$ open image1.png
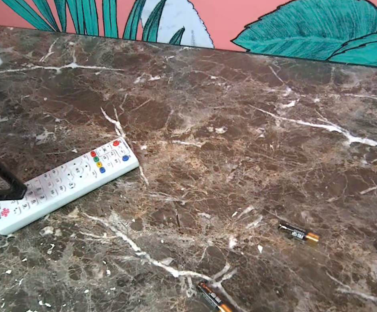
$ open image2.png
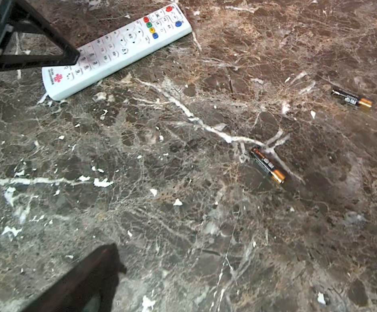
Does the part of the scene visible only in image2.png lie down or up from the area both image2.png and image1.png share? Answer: Down.
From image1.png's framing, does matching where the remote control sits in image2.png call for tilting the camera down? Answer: Yes.
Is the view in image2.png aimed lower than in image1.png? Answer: Yes.
